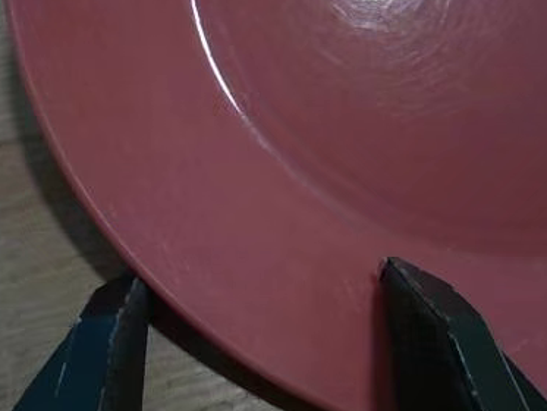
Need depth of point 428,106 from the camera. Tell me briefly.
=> About 0.128 m from the camera.
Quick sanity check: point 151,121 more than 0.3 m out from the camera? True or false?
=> False.
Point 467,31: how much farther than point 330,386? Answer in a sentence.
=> It's 0.036 m farther away.
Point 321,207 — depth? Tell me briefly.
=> Looks like 0.112 m.
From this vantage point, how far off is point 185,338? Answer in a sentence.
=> It's roughly 0.109 m from the lens.
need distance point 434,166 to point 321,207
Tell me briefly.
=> Just about 0.027 m.
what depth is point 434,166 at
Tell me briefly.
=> Looks like 0.123 m.
